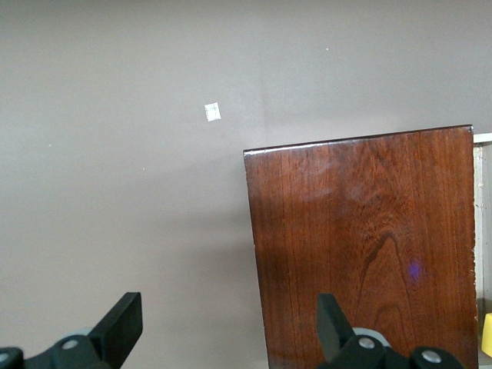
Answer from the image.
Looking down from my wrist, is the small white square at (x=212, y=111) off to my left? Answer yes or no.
Yes
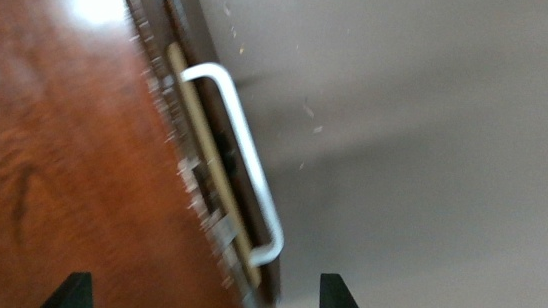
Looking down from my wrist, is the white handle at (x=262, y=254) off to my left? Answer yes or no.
No
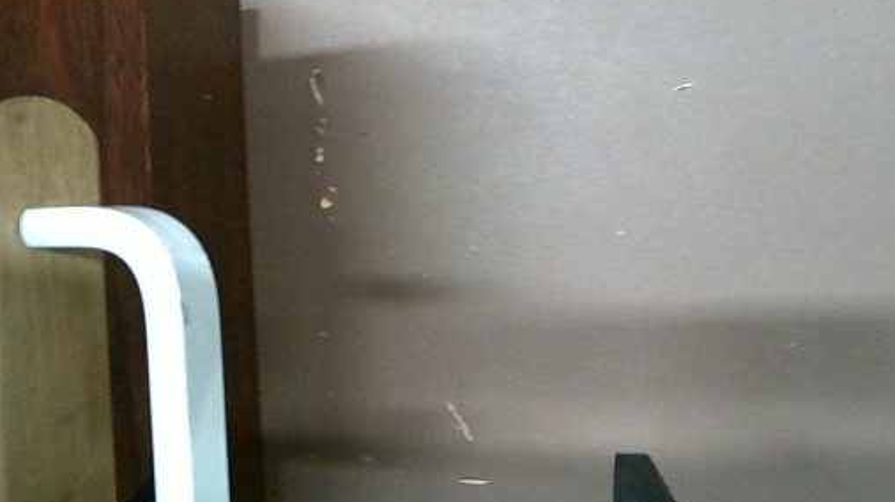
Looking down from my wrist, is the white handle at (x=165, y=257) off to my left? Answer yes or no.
Yes
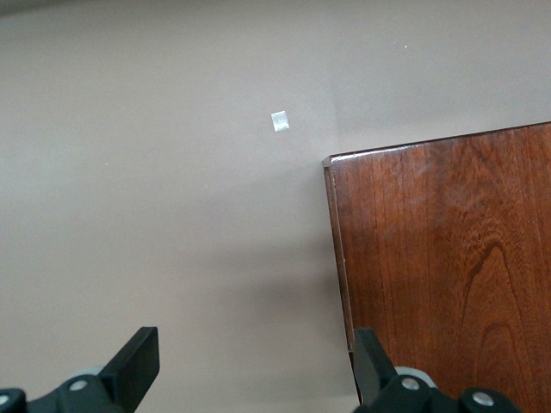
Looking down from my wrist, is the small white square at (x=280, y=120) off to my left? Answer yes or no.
No
